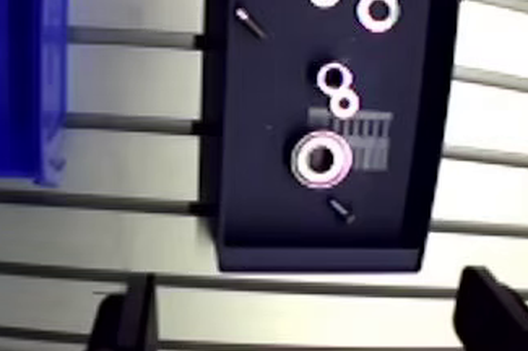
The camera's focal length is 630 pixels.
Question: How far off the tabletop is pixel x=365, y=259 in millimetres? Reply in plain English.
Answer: Its height is 29 millimetres.

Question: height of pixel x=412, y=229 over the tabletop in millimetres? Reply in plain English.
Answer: Its height is 18 millimetres.

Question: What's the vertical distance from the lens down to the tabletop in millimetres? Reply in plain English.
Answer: The camera is at 348 millimetres.

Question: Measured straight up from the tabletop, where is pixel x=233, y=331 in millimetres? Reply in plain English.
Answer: Its height is 0 millimetres.

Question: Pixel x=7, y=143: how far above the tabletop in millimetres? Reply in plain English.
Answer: Its height is 18 millimetres.

